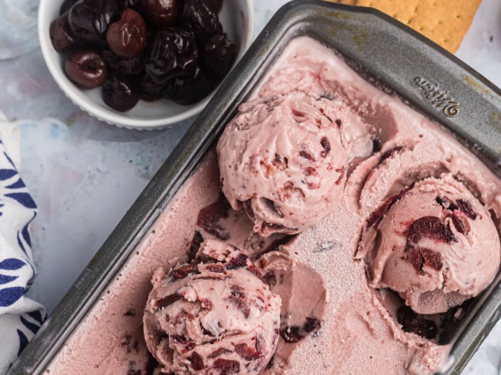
Input: I need the width of the whole dark cherry at (172, 55). Say it as you would aloud.
Output: Two centimetres.
Input: Need depth of the white bowl rim from the camera. Say it as you would aloud.
Output: Fifty-five centimetres.
Input: Could you estimate how far the whole dark cherry at (172, 55) is from the camera? Say it as you would aloud.
Output: Fifty-three centimetres.
